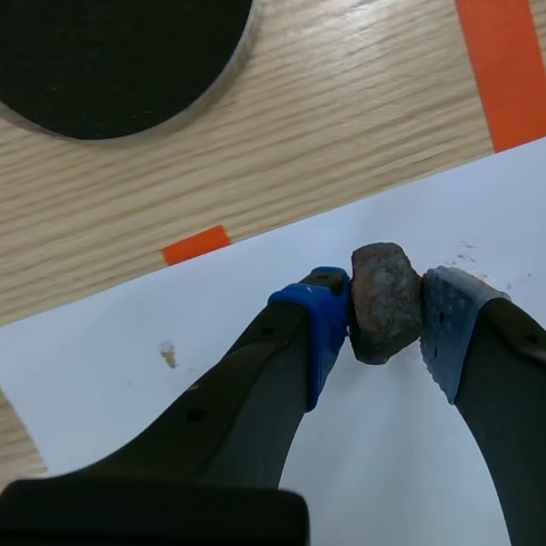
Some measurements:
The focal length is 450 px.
* **the dark rock located at (385, 283) real-world length:** 1.4 inches.
* **true distance the white paper located at (542, 218) to the dark rock located at (385, 283):** 2.0 inches.
* **the dark rock located at (385, 283) width estimate:** 0.8 inches.
